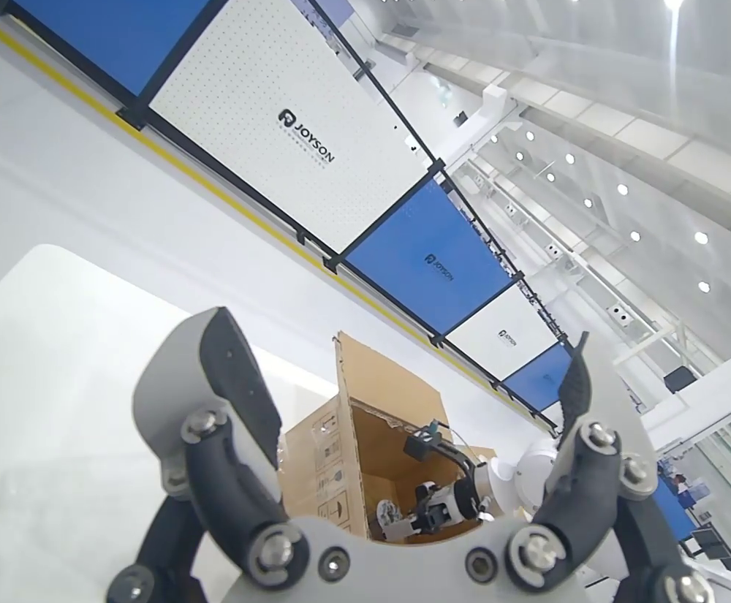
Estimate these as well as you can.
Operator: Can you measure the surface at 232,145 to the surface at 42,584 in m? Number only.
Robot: 2.36
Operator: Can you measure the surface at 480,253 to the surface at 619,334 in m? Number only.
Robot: 5.03
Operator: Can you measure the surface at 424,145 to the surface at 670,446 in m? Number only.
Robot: 5.36
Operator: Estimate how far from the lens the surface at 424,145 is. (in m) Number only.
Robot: 2.45
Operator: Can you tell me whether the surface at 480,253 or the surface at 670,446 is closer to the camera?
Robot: surface at 480,253
